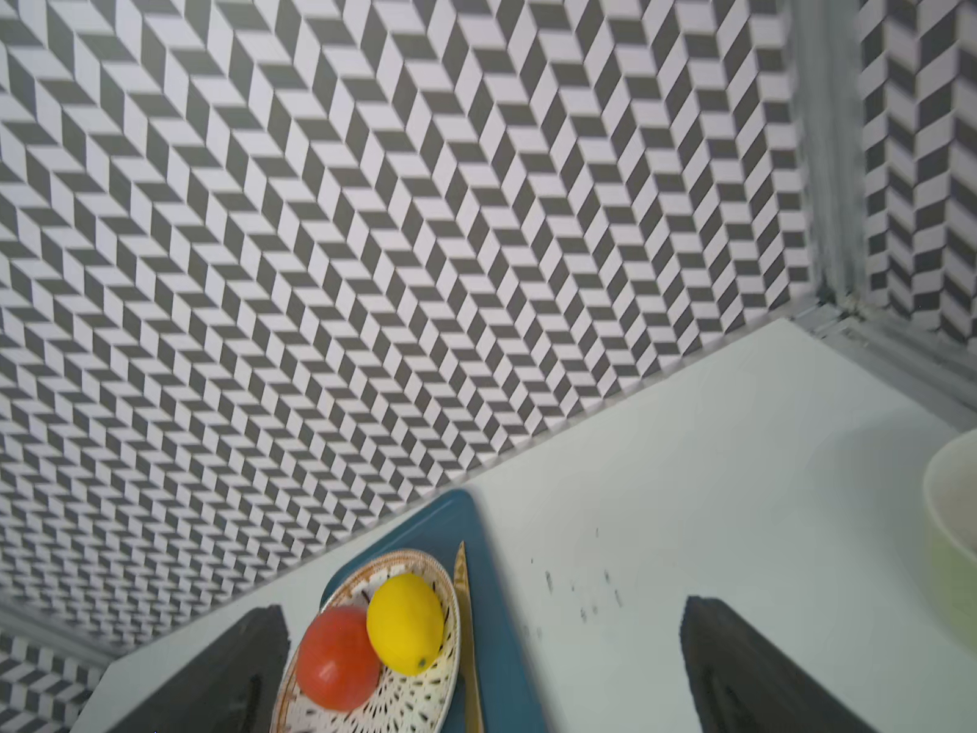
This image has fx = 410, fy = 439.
Find the left/right offset of the dark blue tray @ (504, 634) relative to the tips of the gripper. I need it in mm.
right: 55 mm

How far is the dark blue tray @ (504, 634) beyond where the jaws currently end, along the gripper axis? I need it in mm.
155 mm

